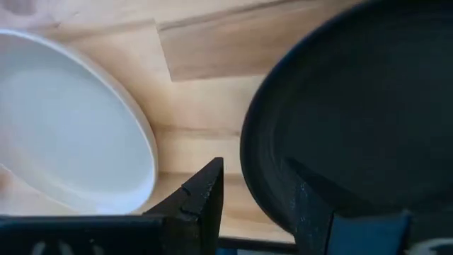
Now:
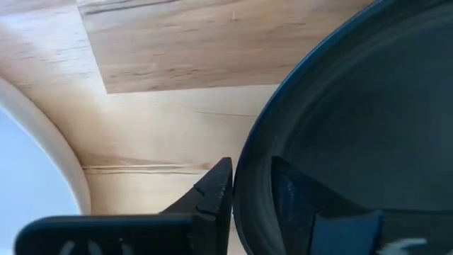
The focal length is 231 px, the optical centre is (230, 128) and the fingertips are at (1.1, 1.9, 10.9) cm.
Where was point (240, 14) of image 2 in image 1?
[257, 26]
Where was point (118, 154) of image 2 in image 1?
[177, 123]
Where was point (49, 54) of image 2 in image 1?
[136, 58]
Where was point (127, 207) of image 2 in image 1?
[181, 166]
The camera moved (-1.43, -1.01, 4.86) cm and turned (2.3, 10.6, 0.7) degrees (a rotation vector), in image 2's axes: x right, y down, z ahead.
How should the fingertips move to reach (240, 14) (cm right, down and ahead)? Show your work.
In image 1: (257, 26)
Lens distortion: small
Corrected for the turn = (257, 26) rotated by (-2.3, -10.6, -0.7) degrees = (213, 37)
Disparity in x = 213 − 240 = -27 px
Pixels from centre = 213 − 230 = -17 px
Depth = (focal length × move right − pixels from centre × move ahead) / disparity = (231 × (-1.43) − (-17) × 4.86) / (-27) = (-330.33 − (-82.62)) / (-27) = -247.71 / (-27) = 9.2 cm
Right of the camera = (x − centre x) × depth / focal length = (240 − 230) × 9.2 / 231 = 0.4 cm
Down from the camera = (y − centre y) × depth / focal length = (14 − 128) × 9.2 / 231 = -4.5 cm
From the fingertips = (right, down, depth) − fingertips = (0.4, -4.5, 9.2) − (1.1, 1.9, 10.9) = (-0.7, -6.4, -1.7) cm
If I closed now, would that point be between the fingertips? no
